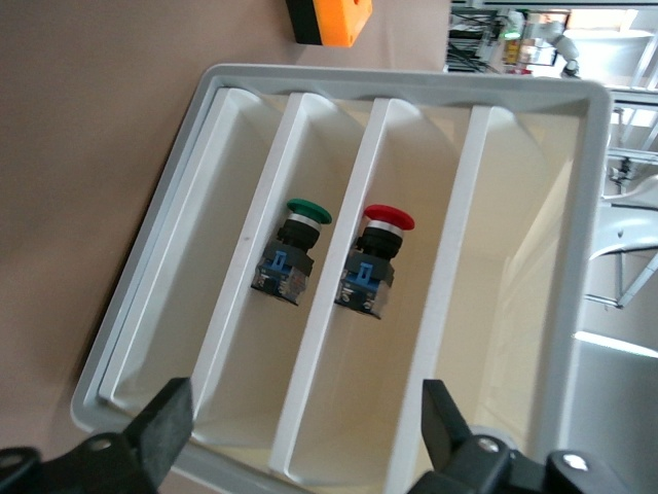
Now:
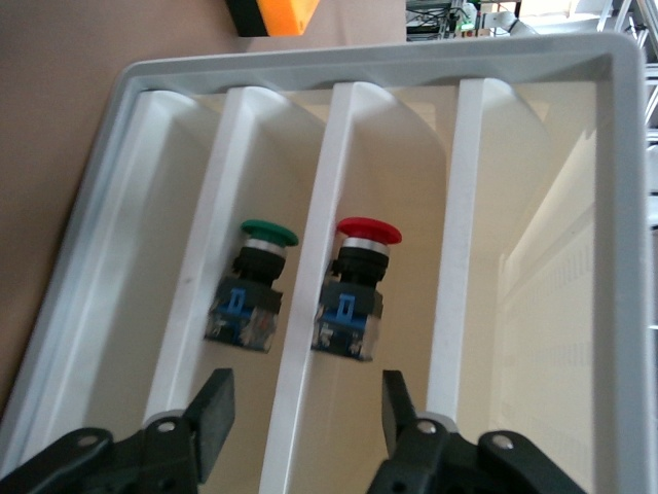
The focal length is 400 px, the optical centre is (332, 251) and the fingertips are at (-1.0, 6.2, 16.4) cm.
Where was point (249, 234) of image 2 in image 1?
[292, 210]
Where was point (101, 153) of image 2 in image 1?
[185, 136]
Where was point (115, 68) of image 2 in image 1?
[201, 66]
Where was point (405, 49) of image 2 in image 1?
[433, 77]
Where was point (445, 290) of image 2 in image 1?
[440, 265]
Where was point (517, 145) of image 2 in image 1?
[517, 161]
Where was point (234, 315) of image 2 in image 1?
[276, 271]
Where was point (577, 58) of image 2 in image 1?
[564, 98]
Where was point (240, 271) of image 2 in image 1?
[282, 238]
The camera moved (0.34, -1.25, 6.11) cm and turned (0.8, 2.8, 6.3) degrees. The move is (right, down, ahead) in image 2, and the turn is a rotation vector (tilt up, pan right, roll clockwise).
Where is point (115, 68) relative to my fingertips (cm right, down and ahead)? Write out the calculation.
In image 1: (201, 66)
Lens distortion: small
With the camera's turn undone = (201, 66) rotated by (-0.8, -2.8, -6.3) degrees = (160, 86)
Shift in x = 160 − 115 = 45 px
Pixels from centre = 160 − 332 = -172 px
Depth = (focal length × move right − pixels from centre × move ahead) / shift = (400 × 0.34 − (-172) × 6.11) / 45 = (136 − (-1050.92)) / 45 = 1186.92 / 45 = 26.4 cm
Right of the camera ≈ -14.5 cm
Down from the camera ≈ -12.2 cm
Offset = (right, down, depth) − fingertips = (-14.5, -12.2, 26.4) − (-1.0, 6.2, 16.4) = (-13.5, -18.4, 10.0) cm
Would closing now pinch that exact spot? no
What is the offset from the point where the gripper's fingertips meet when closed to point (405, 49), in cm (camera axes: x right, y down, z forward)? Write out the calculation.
In image 1: (433, 77)
Lens distortion: small
With the camera's turn undone = (433, 77) rotated by (-0.8, -2.8, -6.3) degrees = (393, 76)
Shift in y = 76 − 49 = 27 px
Pixels from centre = 76 − 251 = -175 px
Depth = (focal length × move down − pixels from centre × move ahead) / shift = (400 × (-1.25) − (-175) × 6.11) / 27 = (-500 − (-1069.25)) / 27 = 569.25 / 27 = 21.1 cm
Right of the camera = (x − centre x) × depth / focal length = (405 − 332) × 21.1 / 400 = 3.9 cm
Down from the camera = (y − centre y) × depth / focal length = (49 − 251) × 21.1 / 400 = -10.7 cm
Offset = (right, down, depth) − fingertips = (3.9, -10.7, 21.1) − (-1.0, 6.2, 16.4) = (4.9, -16.9, 4.7) cm
Would closing now pinch that exact spot? no
